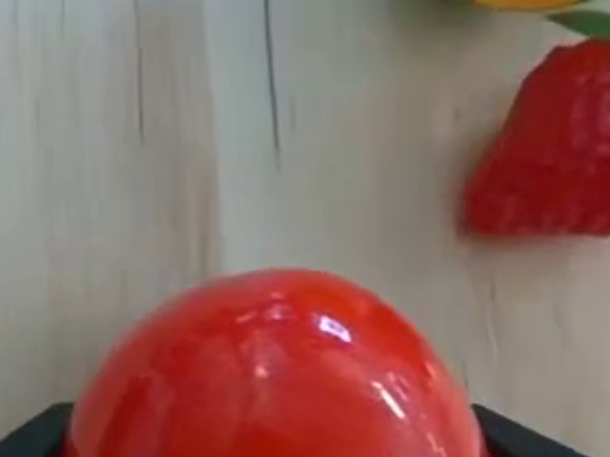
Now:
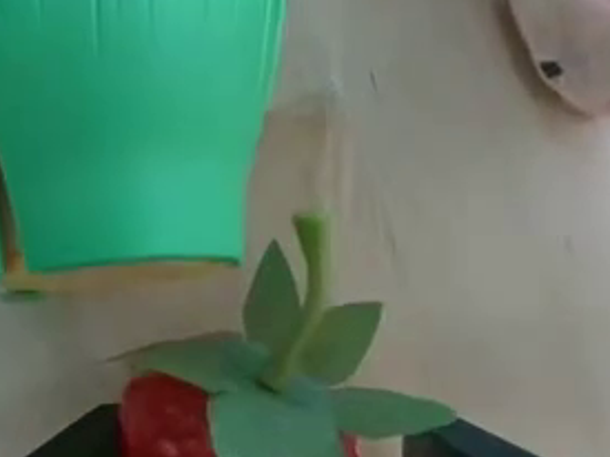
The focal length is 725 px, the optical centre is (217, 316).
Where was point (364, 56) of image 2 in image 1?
out of view
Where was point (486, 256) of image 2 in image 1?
out of view
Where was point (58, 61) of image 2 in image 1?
out of view
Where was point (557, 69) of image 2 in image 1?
out of view
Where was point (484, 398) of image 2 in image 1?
out of view
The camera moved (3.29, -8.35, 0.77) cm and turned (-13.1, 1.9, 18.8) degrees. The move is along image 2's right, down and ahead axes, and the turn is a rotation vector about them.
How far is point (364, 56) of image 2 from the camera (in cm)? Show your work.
Match in image 1: out of view, so can't triangulate
Depth ≈ 10.9 cm
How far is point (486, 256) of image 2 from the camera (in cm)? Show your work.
Match in image 1: out of view, so can't triangulate
Depth ≈ 11.3 cm
